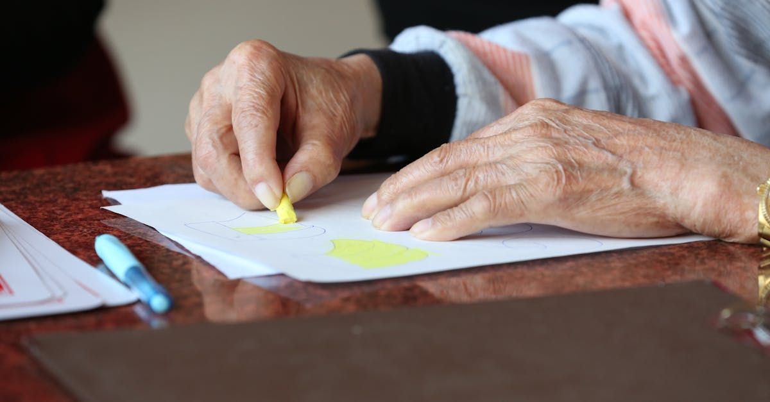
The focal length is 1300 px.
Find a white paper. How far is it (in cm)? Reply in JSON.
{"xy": [354, 234], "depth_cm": 59.3}
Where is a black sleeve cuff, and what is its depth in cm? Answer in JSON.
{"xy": [410, 104], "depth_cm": 75.8}
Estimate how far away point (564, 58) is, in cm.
76.6
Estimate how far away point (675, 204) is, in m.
0.586
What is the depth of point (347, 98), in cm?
70.2
